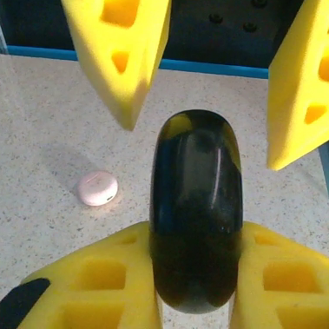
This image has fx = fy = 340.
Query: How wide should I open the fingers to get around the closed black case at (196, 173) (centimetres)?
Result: 1.9 cm
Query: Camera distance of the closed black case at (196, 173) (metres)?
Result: 0.067 m
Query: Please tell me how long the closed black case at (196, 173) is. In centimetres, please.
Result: 4.4 cm
